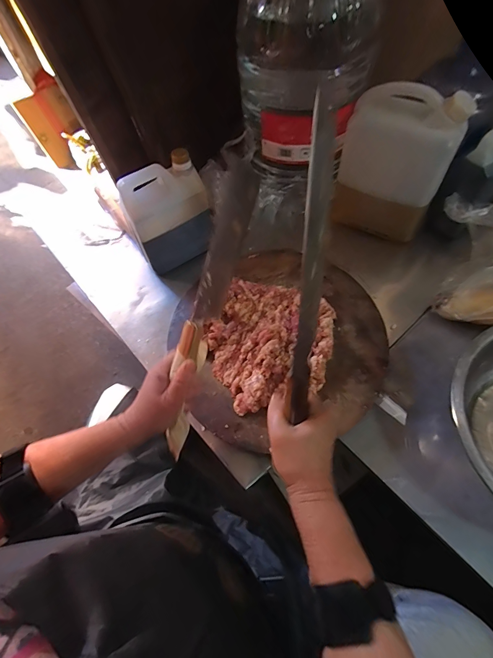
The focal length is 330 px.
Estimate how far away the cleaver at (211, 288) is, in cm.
38.9
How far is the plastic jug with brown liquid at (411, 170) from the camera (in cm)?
66.3
